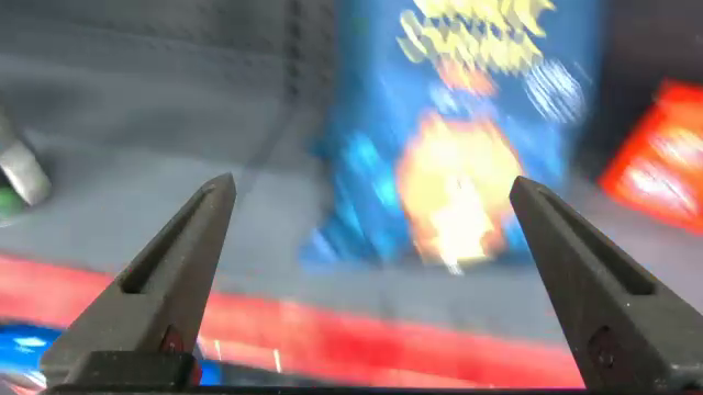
- Need depth of point (98, 103) from the camera.
A: 10 centimetres B: 40 centimetres C: 5 centimetres D: 20 centimetres
- B
- Taking point (657, 339) as the closer one, how much farther is point (606, 165)?
A: 38 centimetres B: 124 centimetres C: 69 centimetres D: 21 centimetres
- A
- What depth does the camera see point (215, 341) at?
A: 54 centimetres B: 25 centimetres
- B
